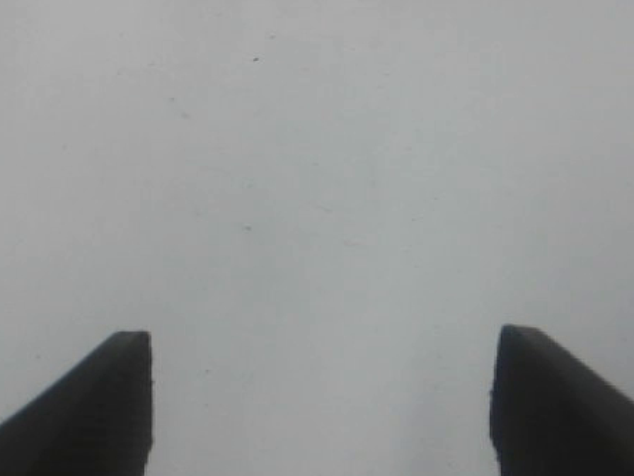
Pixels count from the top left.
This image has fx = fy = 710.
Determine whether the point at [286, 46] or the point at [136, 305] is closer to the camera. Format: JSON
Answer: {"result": "point at [136, 305]"}
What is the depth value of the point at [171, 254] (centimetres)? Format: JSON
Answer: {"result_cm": 38.0}
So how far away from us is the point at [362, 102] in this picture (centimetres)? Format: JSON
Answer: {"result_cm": 41.9}
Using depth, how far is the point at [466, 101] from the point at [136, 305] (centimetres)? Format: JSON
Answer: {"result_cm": 22.2}
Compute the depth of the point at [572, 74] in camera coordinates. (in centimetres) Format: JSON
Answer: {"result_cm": 42.8}
